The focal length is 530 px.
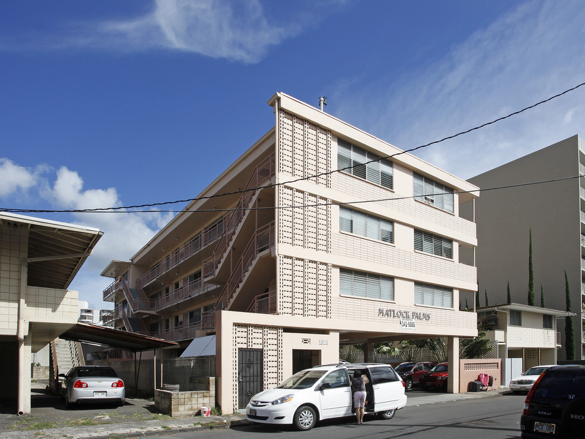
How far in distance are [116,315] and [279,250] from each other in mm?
28989

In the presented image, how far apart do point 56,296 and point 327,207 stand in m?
9.80

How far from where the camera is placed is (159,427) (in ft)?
44.5

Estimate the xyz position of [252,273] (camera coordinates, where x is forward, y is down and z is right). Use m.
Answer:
(19.99, 2.03, -1.50)

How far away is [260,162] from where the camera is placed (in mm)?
22048

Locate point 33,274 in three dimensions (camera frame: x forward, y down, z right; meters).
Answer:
(21.35, 2.19, -10.41)

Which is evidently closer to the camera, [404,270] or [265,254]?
[265,254]

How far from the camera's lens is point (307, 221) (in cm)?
1934

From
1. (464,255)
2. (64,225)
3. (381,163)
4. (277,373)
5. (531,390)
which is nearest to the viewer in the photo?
(531,390)

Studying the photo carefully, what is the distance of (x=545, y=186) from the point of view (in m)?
46.0

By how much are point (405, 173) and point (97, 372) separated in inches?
599

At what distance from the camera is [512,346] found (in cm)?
3434

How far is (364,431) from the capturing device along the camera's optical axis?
12.7 m

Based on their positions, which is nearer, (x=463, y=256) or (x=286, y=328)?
(x=286, y=328)

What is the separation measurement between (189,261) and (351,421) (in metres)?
18.8

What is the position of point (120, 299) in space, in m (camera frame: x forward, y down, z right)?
(48.41, 7.29, -15.67)

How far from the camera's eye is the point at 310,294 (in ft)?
62.3

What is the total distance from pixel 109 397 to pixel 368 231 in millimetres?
11531

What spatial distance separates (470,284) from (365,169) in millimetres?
9600

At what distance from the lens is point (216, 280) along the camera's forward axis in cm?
2430

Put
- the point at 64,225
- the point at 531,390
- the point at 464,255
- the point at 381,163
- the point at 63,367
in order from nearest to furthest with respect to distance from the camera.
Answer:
the point at 531,390
the point at 64,225
the point at 381,163
the point at 63,367
the point at 464,255

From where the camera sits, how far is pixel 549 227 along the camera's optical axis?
148 ft
